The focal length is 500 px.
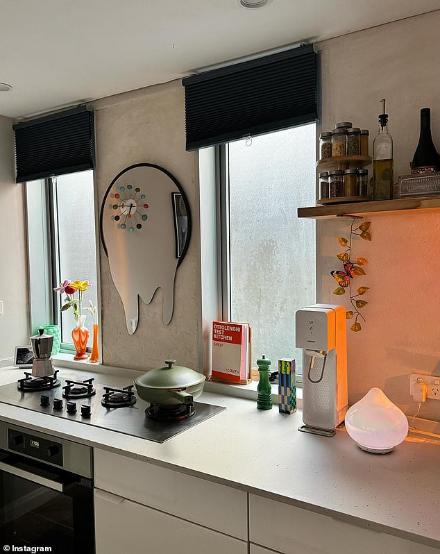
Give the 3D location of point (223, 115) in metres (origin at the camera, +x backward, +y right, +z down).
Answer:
(-2.23, 0.01, -0.72)

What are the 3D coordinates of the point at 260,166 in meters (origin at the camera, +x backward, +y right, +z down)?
(-2.34, 0.19, -0.52)

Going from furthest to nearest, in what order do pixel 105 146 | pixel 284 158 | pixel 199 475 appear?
pixel 105 146 > pixel 284 158 > pixel 199 475

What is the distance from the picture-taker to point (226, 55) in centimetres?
210

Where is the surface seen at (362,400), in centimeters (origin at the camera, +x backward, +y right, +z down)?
(-170, 49, 43)

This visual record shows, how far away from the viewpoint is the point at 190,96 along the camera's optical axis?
232 centimetres

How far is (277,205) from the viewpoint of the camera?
2293 millimetres

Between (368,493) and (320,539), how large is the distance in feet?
0.59

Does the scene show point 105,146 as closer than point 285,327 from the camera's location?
No

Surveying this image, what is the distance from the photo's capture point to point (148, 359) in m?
2.59

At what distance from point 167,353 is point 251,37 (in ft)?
4.90

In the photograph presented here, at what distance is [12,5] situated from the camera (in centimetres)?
167

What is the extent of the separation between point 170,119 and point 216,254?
70cm

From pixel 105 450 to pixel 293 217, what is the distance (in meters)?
1.25

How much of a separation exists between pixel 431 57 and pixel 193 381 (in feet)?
4.82

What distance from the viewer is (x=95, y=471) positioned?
5.89 ft

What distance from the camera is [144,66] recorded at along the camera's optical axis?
2.22 metres

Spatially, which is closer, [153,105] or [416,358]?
[416,358]

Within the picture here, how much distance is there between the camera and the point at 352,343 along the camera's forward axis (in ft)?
6.40

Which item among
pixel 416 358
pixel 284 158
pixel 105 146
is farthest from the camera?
pixel 105 146

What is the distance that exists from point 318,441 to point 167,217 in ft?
4.26

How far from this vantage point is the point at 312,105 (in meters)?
1.97

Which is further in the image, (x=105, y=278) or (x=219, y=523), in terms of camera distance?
(x=105, y=278)
